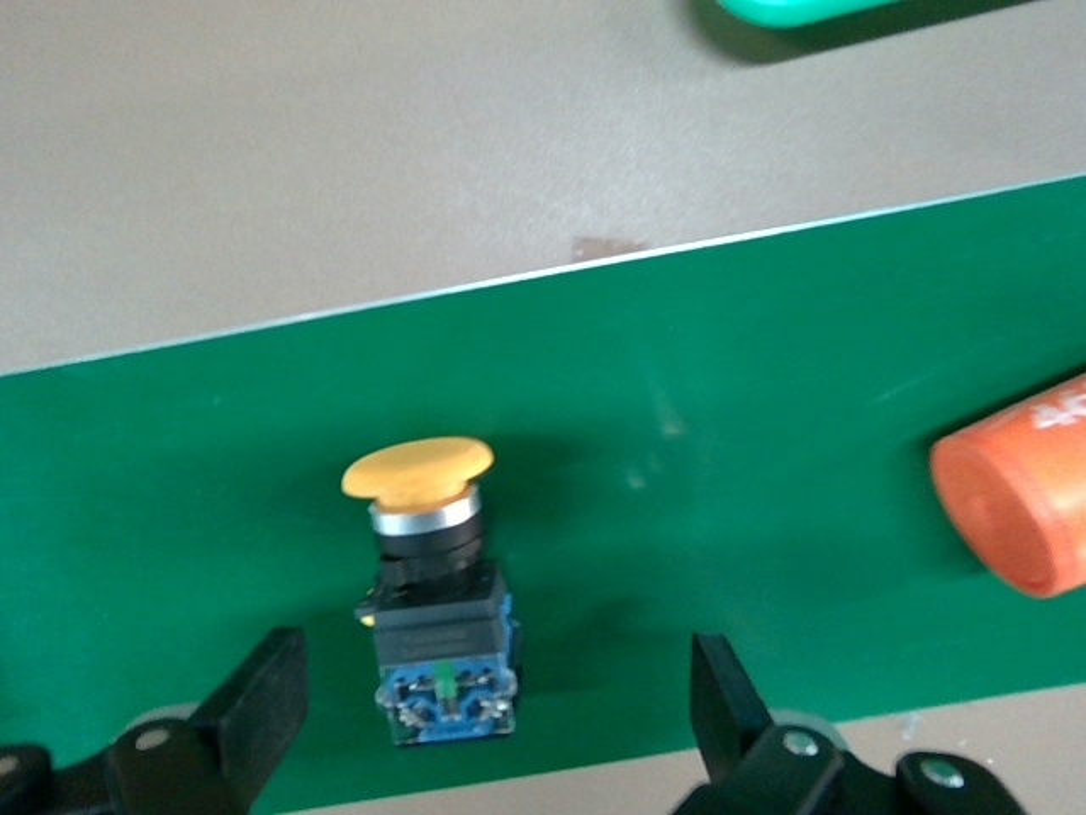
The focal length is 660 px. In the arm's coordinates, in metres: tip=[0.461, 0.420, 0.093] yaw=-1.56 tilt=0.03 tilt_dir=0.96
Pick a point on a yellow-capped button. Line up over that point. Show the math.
Yellow-capped button: at (433, 595)
Where the gripper would land: (504, 646)
Offset right in the image ≈ -0.018 m
Offset up in the image ≈ 0.012 m
Image right, in the arm's axes = (cos(yaw), sin(yaw)) = (cos(-1.56), sin(-1.56)) = (0.011, -1.000)
Image up, in the arm's axes = (-sin(yaw), cos(yaw)) = (1.000, 0.011)
Move = offset right * image right + offset up * image up = -0.018 * (0.011, -1.000) + 0.012 * (1.000, 0.011) = (0.012, 0.018) m
Target = tip + move = (0.461, 0.420) + (0.012, 0.018) = (0.473, 0.438) m
Distance to move = sqrt(0.012^2 + 0.018^2) = 0.022 m
Lined up before moving (within 0.02 m)? 0.022 >= 0.02, so no
